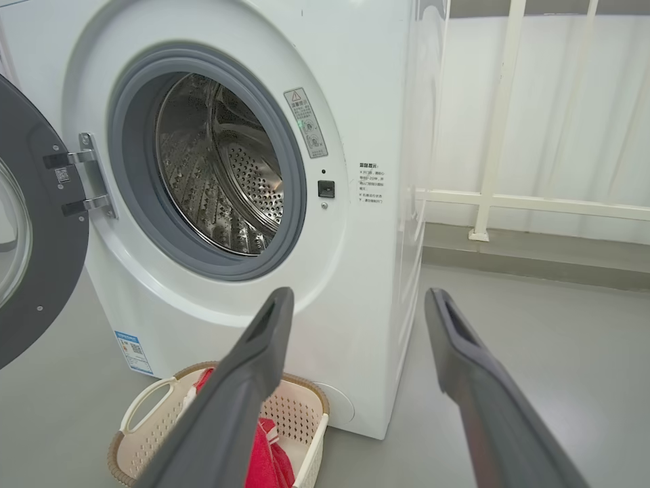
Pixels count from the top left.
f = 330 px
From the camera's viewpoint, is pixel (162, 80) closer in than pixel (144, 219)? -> yep
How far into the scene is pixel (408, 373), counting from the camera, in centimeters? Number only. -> 72.3
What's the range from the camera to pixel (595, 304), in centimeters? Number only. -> 93.7
